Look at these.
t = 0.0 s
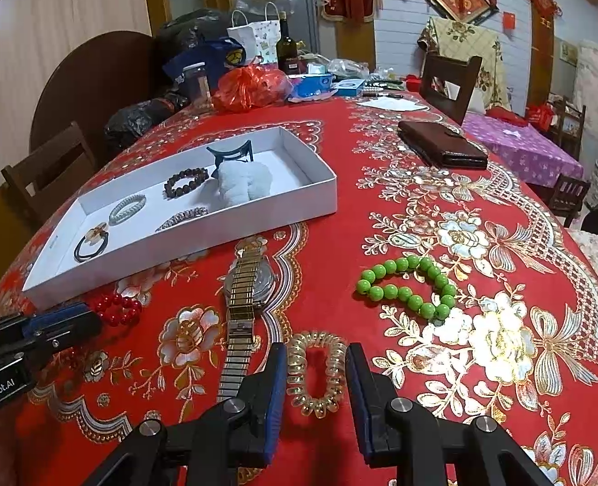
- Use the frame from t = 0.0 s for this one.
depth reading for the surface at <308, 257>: 21.0 centimetres.
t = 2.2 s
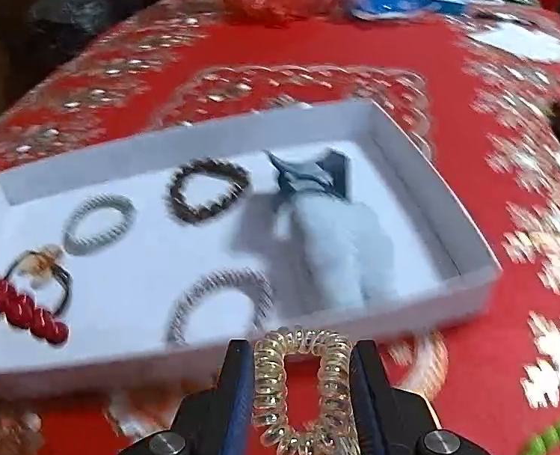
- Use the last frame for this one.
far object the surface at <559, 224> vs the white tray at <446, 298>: The surface at <559, 224>.
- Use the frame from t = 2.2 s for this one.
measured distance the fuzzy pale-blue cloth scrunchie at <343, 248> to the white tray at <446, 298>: 5.9 centimetres.
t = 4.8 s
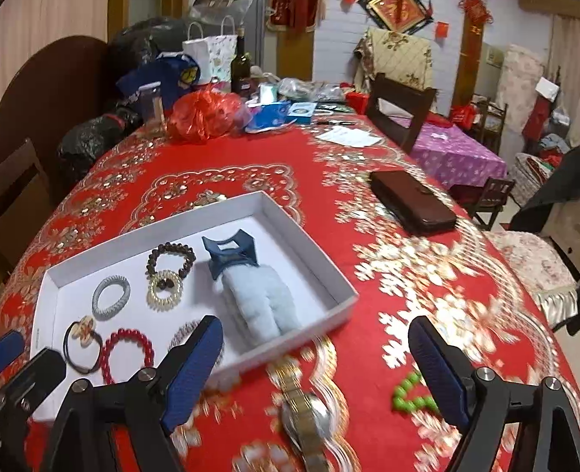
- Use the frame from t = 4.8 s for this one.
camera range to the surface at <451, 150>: 161.7 centimetres.
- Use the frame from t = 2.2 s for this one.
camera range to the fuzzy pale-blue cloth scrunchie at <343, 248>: 23.2 centimetres.
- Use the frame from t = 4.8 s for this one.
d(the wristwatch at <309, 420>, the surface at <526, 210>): 130.6 centimetres.
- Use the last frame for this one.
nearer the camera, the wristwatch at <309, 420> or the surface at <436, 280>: The wristwatch at <309, 420>.
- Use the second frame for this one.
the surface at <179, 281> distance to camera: 27.7 centimetres.
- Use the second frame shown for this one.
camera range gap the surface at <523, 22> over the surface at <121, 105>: 17.1 centimetres.
